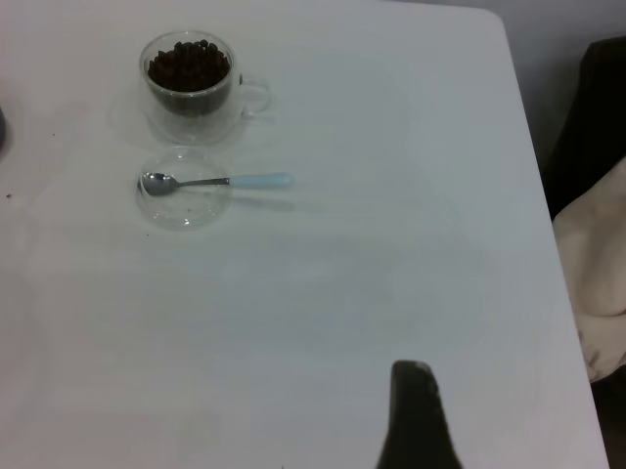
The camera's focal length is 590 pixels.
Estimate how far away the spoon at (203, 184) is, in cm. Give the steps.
Real size ≈ 13.6 cm
Opposite edges: (143, 184), (290, 185)
Size in the image = √((290 - 143)² + (185 - 184)²) = 147 px
Distance from the camera = focal length × real size / size in the image = 590 × 13.6 / 147 = 54.6 cm
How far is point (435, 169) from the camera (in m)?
0.59
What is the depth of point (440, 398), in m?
0.47
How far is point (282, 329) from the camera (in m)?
0.49
